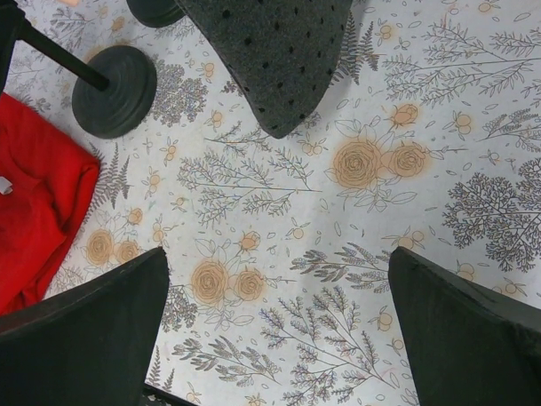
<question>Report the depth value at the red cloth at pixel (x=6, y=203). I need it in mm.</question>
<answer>466</answer>
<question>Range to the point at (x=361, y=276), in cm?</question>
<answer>30.5</answer>
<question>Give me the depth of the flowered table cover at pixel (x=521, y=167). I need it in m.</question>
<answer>0.274</answer>
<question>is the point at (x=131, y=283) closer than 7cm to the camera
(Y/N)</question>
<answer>N</answer>
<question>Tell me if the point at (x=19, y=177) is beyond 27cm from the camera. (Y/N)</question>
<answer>Y</answer>
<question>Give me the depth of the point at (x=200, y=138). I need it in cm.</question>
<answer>39.7</answer>
